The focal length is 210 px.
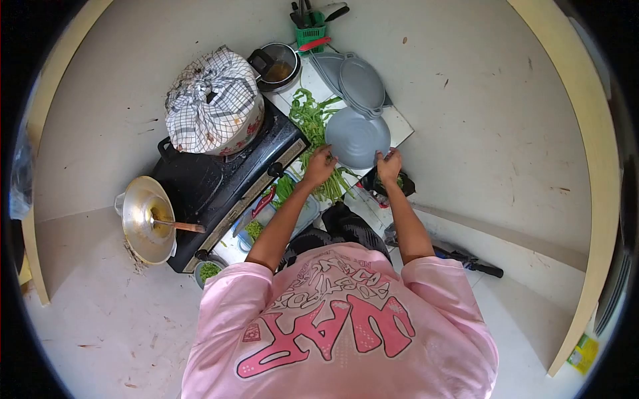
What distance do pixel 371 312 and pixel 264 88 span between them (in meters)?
0.726

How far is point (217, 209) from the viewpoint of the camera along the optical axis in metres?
0.601

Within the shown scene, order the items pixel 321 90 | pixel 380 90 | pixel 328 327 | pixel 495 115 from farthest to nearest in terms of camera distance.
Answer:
pixel 321 90 > pixel 380 90 > pixel 495 115 > pixel 328 327

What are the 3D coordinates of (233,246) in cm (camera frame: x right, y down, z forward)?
(-35.8, 15.4, 74.1)

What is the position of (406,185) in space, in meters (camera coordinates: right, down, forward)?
(0.472, -0.123, 1.109)

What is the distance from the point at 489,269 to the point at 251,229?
108.2 cm

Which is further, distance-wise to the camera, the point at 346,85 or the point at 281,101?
the point at 281,101

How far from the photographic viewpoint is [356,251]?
486 millimetres

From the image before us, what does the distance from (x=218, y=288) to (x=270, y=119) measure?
479 millimetres

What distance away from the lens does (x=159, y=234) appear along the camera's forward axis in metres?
0.567

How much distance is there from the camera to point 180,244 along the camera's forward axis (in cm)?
60.6

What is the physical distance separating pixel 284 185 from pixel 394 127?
0.474 m

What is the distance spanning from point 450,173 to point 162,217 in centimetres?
108.5

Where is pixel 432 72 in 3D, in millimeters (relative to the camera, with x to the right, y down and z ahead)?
(283, -352, 392)

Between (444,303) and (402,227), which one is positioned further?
(402,227)

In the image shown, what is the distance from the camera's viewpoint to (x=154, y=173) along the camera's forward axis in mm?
567

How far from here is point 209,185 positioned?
0.586m

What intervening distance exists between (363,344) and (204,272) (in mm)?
751

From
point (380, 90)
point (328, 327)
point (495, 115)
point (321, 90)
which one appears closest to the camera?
point (328, 327)

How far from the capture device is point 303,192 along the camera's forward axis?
1.697ft

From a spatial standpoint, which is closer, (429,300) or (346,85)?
(429,300)

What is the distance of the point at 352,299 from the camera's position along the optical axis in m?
0.292

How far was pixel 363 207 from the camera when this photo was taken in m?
1.565
